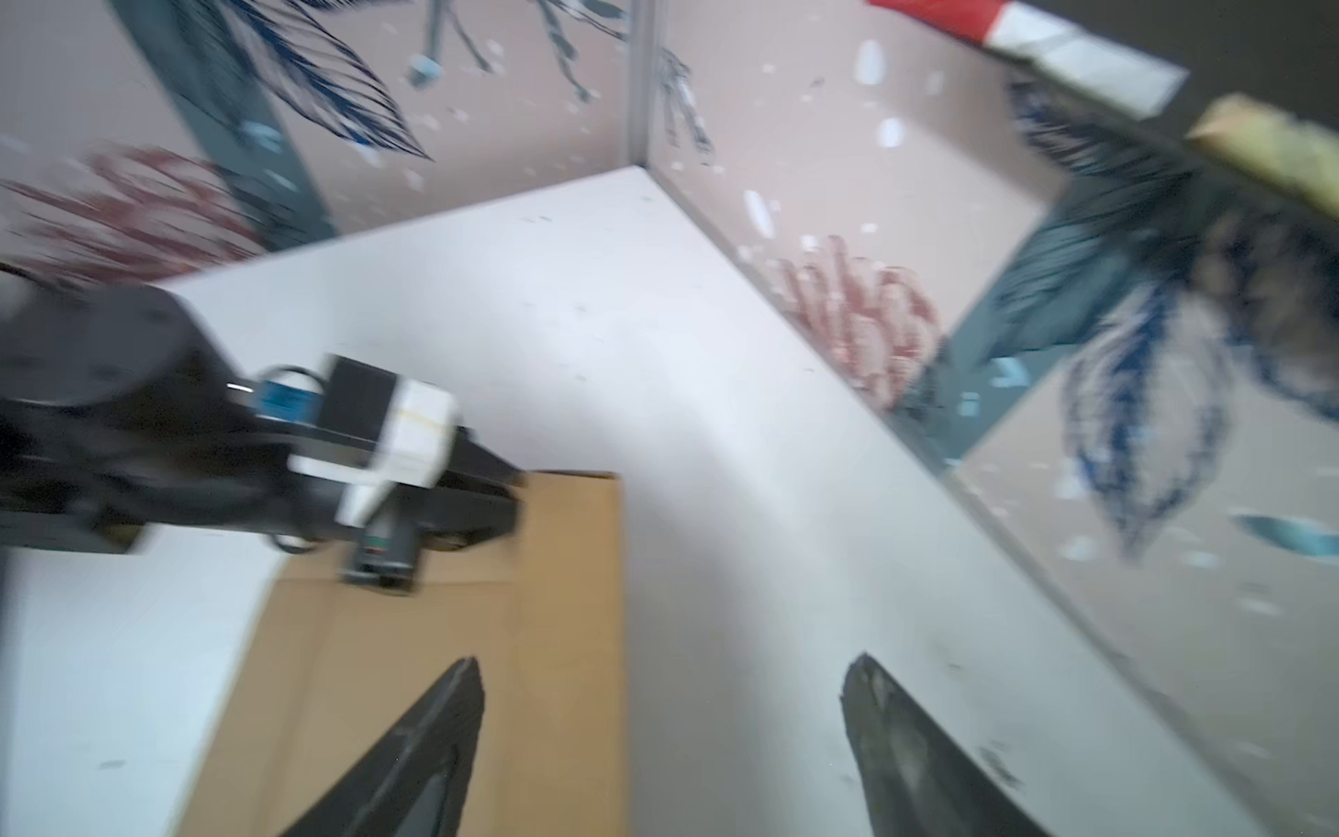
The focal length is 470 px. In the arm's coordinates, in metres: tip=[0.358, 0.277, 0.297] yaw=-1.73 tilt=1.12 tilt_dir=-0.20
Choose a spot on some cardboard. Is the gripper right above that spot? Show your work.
Cardboard: pixel (518, 602)
Going straight down, the gripper lands at: (632, 765)
Gap right in the picture ≈ -0.058 m
Gap up in the picture ≈ 0.048 m
Picture right, in the arm's axes = (cos(yaw), sin(yaw)) = (cos(-1.73), sin(-1.73)) = (-0.159, -0.987)
Picture up, in the arm's axes = (-sin(yaw), cos(yaw)) = (0.987, -0.159)
Move = gap right × picture right + gap up × picture up = -0.058 × (-0.159, -0.987) + 0.048 × (0.987, -0.159) = (0.057, 0.050) m
Goal = tip + move = (0.358, 0.277) + (0.057, 0.050) = (0.415, 0.327) m
Length of the move = √(0.057² + 0.050²) = 0.076 m
Lined up (within 0.02 m)? 0.076 ≥ 0.02, so no
